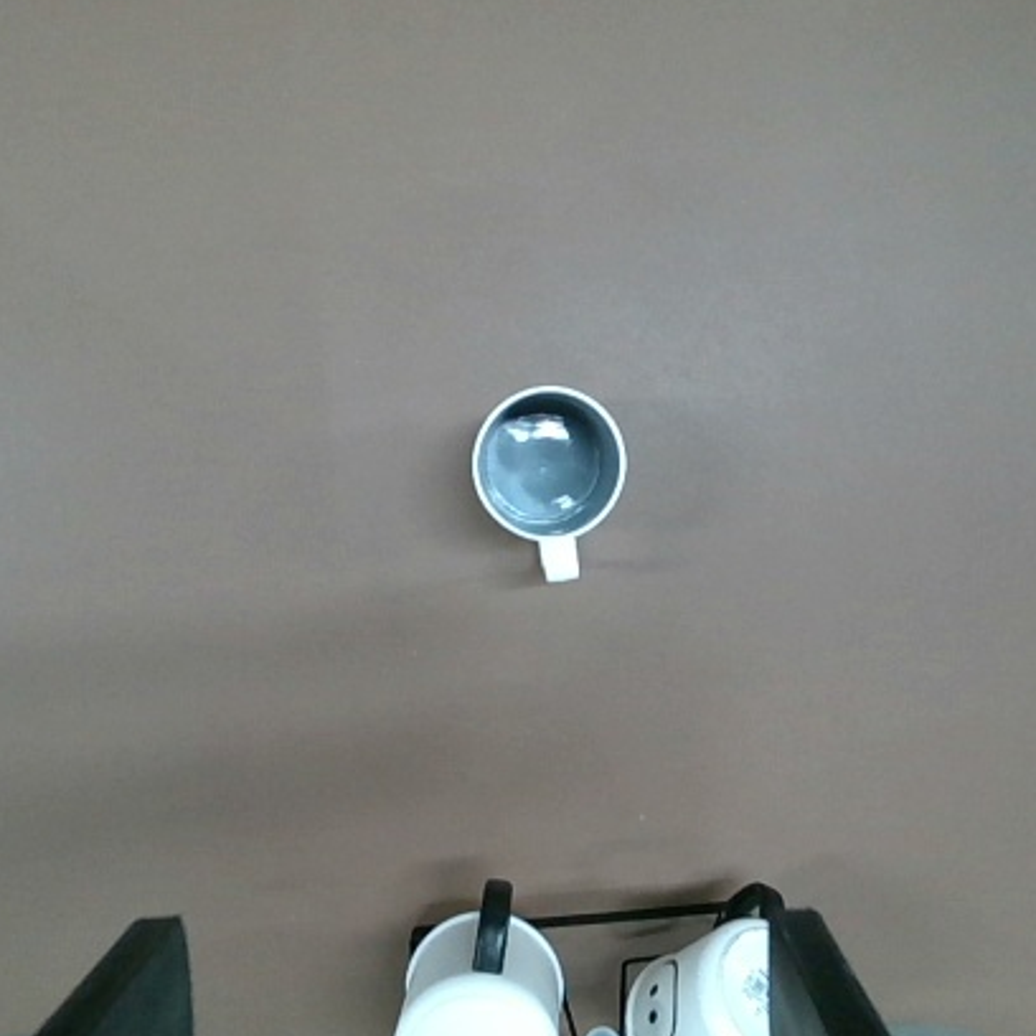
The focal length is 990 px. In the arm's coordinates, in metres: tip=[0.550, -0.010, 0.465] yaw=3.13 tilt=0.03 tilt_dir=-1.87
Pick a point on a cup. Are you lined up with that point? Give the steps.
Cup: pixel (478, 1024)
Where the gripper would land: (515, 601)
Gap right in the image ≈ -0.020 m
Gap up in the image ≈ -0.197 m
Image right, in the arm's axes = (cos(yaw), sin(yaw)) = (cos(3.13), sin(3.13)) = (-1.000, 0.012)
Image up, in the arm's axes = (-sin(yaw), cos(yaw)) = (-0.012, -1.000)
Move = gap right × image right + gap up × image up = -0.020 × (-1.000, 0.012) + (-0.197) × (-0.012, -1.000) = (0.022, 0.197) m
Goal = tip + move = (0.550, -0.010) + (0.022, 0.197) = (0.572, 0.187) m
Length of the move = √(0.022² + 0.197²) = 0.198 m
Lined up (within 0.02 m)? 0.198 ≥ 0.02, so no
